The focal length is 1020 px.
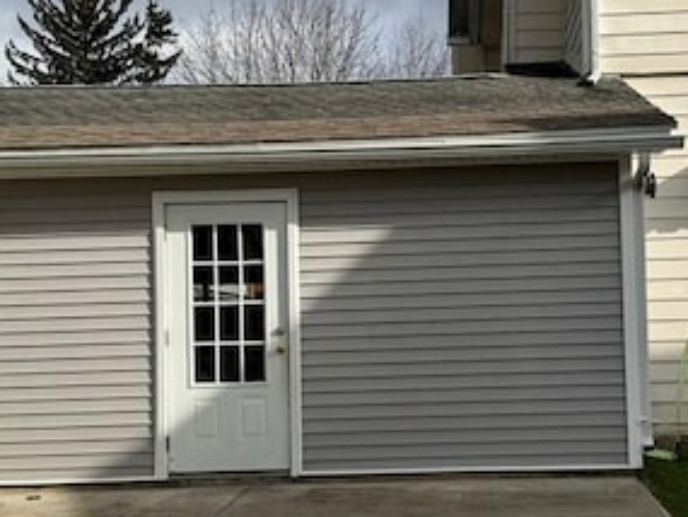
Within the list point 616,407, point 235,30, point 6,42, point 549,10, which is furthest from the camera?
point 6,42

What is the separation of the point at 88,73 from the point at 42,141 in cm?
2954

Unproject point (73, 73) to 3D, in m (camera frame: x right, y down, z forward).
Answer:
(-9.08, -6.24, 35.90)

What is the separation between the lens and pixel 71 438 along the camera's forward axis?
7748mm

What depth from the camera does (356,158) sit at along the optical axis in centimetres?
722

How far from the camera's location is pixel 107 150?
24.1 feet

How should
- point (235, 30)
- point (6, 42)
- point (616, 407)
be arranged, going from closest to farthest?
1. point (616, 407)
2. point (235, 30)
3. point (6, 42)

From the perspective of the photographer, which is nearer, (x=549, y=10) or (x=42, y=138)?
(x=42, y=138)

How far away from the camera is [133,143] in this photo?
736 cm

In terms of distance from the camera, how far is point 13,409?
308 inches

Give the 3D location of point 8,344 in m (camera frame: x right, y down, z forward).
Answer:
(-2.47, 0.64, 7.85)

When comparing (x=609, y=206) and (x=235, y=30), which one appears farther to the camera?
(x=235, y=30)

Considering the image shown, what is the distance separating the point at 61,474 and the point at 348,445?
213 cm

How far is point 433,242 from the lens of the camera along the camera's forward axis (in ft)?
24.5

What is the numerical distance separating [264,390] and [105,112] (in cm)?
272

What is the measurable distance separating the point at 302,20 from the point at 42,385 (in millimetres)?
20757

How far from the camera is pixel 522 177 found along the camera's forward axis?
24.2ft

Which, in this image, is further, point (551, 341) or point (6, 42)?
point (6, 42)

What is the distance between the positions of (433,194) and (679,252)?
292 cm

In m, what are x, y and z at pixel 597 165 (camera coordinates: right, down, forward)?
(1.84, -0.67, 7.31)

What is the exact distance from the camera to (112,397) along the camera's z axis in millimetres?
7705

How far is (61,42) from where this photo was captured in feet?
119

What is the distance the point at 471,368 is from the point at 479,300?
0.50 m
